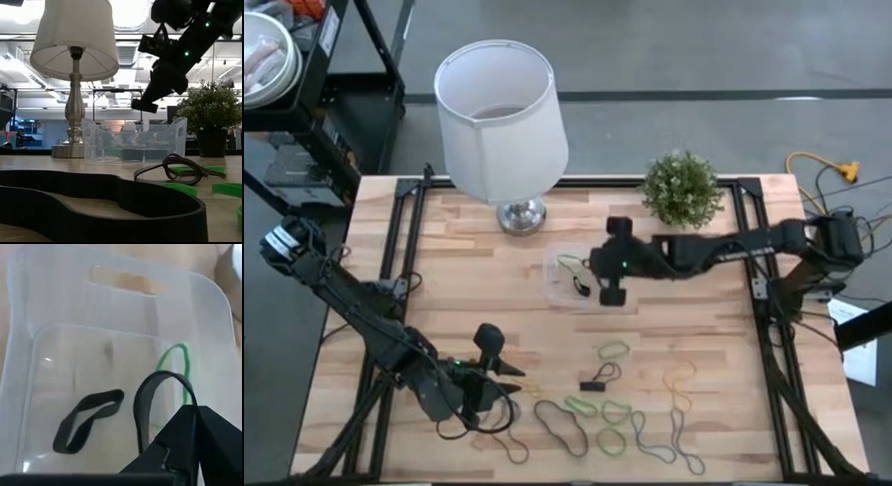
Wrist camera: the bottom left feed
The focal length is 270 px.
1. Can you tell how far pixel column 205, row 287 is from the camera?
Pixel column 205, row 287 sits about 195 mm away.
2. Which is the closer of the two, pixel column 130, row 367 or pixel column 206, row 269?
I'd say pixel column 130, row 367.
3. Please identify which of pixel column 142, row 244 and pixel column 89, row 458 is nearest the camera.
Closer: pixel column 89, row 458
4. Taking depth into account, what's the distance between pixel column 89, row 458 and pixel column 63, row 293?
~129 mm
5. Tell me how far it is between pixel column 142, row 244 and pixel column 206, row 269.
They're about 80 mm apart.
